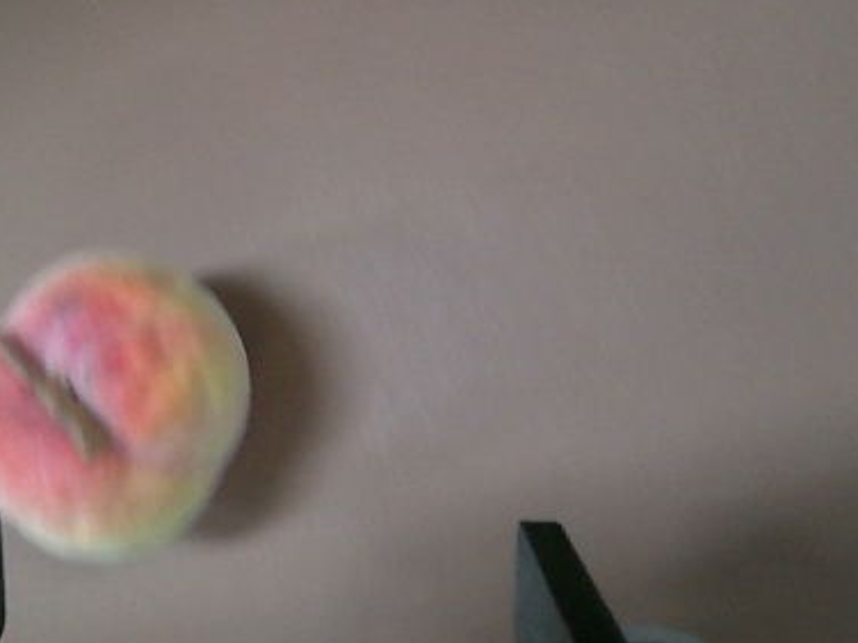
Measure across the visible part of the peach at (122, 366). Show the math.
True size ≈ 7.5 cm
Endpoints: (35, 541), (170, 272)
Apparent size = √((170 - 35)² + (541 - 272)²) = 301 px
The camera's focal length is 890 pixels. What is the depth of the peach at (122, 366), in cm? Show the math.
Depth = focal length · true size / apparent size = 890 · 7.5 / 301 = 22.2 cm
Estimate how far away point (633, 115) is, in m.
0.25
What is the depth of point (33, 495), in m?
0.22
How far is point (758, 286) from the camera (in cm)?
22.8
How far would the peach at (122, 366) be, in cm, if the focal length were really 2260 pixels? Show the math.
Depth = focal length · true size / apparent size = 2260 · 7.5 / 301 = 56.3 cm
